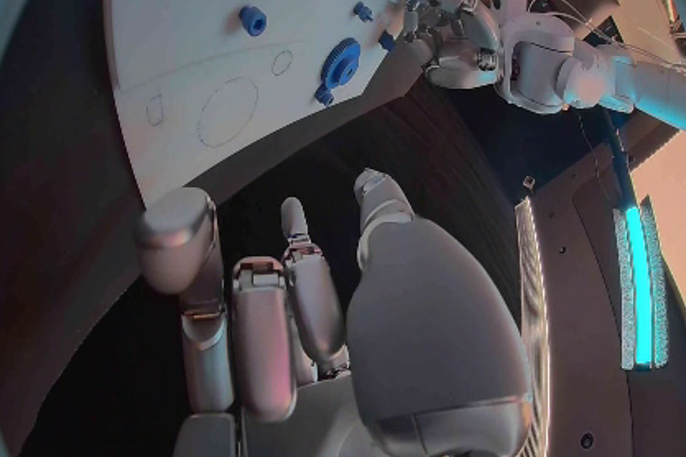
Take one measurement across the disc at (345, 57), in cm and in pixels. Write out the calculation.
Actual size ≈ 6.0 cm
Opposite edges: (329, 90), (354, 40)
Size in the image = sqrt((354 - 329)^2 + (90 - 40)^2) = 56 px
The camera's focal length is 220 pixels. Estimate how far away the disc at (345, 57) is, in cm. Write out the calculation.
Depth = focal length * actual size / size in the image = 220 * 6.0 / 56 = 23.6 cm
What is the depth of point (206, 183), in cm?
21.1
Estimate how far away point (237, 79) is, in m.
0.14
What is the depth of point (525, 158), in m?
2.00
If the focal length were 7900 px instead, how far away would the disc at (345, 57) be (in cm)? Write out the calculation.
Depth = focal length * actual size / size in the image = 7900 * 6.0 / 56 = 846.4 cm
